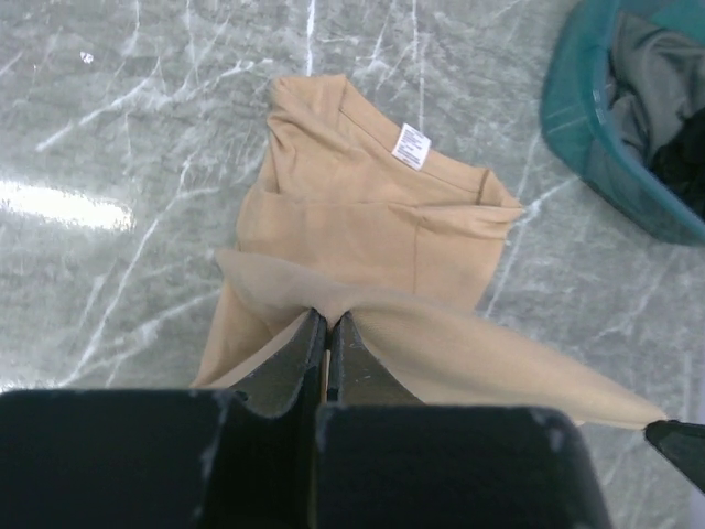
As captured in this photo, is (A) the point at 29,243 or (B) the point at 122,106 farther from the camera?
(B) the point at 122,106

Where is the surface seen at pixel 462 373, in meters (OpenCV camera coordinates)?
(0.045, 0.043, 0.173)

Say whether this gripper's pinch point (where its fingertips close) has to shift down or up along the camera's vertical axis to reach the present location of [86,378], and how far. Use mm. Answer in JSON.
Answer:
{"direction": "down", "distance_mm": 53}

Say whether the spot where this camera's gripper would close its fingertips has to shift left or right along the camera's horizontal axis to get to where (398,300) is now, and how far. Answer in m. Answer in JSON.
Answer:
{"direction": "right", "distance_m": 0.023}

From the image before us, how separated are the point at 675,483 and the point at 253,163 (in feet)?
2.214

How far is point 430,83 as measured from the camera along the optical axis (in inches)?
15.31

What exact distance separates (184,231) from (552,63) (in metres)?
0.414

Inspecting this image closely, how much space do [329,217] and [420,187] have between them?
9.3 centimetres

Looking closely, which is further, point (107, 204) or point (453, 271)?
point (453, 271)

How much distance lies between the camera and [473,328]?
17.4 centimetres

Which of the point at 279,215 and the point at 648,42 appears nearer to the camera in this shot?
the point at 279,215

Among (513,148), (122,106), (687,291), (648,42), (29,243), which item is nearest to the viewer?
(29,243)

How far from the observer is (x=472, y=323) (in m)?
0.176

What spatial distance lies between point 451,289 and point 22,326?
1.036 ft

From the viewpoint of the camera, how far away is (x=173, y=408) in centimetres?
3.3

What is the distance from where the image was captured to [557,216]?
0.464m

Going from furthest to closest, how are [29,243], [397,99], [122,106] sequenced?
[397,99] > [122,106] > [29,243]

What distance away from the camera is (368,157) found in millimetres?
361

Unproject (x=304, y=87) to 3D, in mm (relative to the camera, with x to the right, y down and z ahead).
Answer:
(-36, -139, 332)

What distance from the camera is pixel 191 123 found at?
0.983ft

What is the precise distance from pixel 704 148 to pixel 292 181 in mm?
463

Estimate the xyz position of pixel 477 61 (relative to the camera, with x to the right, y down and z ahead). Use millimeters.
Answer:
(122, -199, 413)

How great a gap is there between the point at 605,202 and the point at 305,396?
0.530 metres

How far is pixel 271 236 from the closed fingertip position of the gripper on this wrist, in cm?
17.8

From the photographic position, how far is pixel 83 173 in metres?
0.271

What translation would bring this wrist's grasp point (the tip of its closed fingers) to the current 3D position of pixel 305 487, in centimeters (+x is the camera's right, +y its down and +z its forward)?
(-0.1, 1.7, -8.2)

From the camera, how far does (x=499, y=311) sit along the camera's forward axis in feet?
1.403
